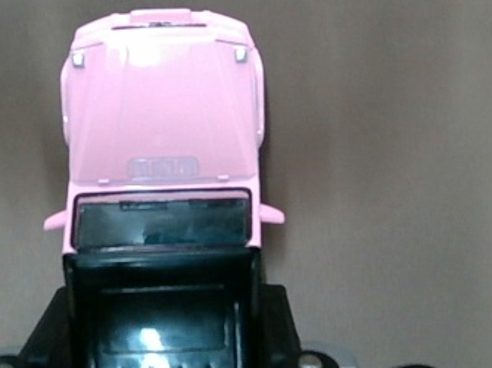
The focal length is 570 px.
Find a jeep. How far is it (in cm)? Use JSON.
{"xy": [161, 124], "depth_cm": 13.8}
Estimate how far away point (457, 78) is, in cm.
16.5
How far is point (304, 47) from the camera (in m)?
0.162
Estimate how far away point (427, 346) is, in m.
0.178
